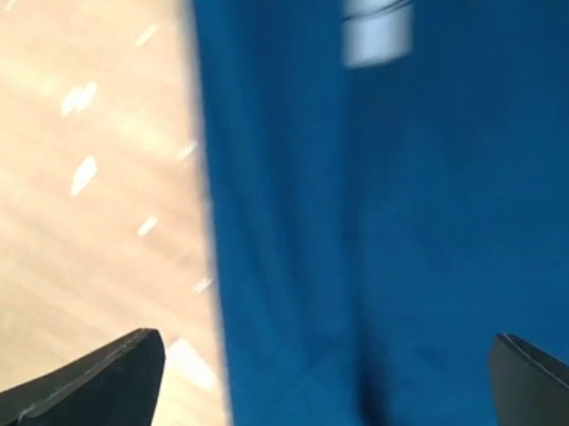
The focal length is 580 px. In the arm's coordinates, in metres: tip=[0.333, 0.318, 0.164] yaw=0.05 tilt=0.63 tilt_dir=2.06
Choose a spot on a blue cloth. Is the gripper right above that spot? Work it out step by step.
Blue cloth: pixel (416, 205)
Where the gripper would land: (416, 220)
Gap right in the image ≈ 0.000 m
Gap up in the image ≈ 0.008 m
Image right, in the arm's axes = (cos(yaw), sin(yaw)) = (cos(0.05), sin(0.05)) = (0.999, 0.050)
Image up, in the arm's axes = (-sin(yaw), cos(yaw)) = (-0.050, 0.999)
Move = gap right × image right + gap up × image up = 0.000 × (0.999, 0.050) + 0.008 × (-0.050, 0.999) = (0.000, 0.008) m
Target = tip + move = (0.333, 0.318) + (0.000, 0.008) = (0.333, 0.326) m
Distance to move = √(0.000² + 0.008²) = 0.008 m
Lined up (within 0.02 m)? 0.008 < 0.02, so yes
